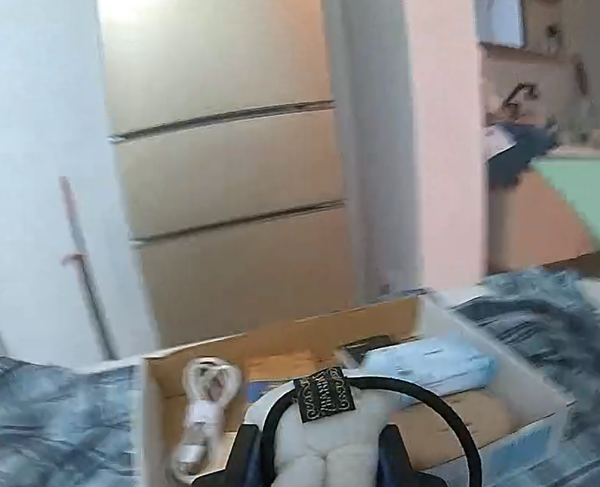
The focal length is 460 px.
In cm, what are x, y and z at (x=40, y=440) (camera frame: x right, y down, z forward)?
(-20.1, 14.0, 28.1)

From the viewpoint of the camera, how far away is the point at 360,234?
5.676ft

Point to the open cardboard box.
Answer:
(526, 413)

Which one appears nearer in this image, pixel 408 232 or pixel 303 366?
pixel 303 366

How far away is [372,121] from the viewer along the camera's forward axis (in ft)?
4.759

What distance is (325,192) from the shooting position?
3.599 feet

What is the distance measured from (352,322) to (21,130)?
1.425 meters

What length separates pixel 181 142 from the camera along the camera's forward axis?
0.981m

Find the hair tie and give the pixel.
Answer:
[319,457]

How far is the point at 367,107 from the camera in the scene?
1.471 m

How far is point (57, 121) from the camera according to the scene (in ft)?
4.347

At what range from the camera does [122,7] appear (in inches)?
34.18

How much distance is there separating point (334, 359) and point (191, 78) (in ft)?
2.635

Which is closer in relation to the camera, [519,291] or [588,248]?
[519,291]

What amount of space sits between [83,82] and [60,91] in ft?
0.272

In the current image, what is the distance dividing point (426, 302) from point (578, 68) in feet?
6.838

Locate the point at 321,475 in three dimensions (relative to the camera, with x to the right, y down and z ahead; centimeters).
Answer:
(0.5, 5.2, 9.2)

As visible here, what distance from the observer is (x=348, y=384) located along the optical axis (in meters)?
0.111
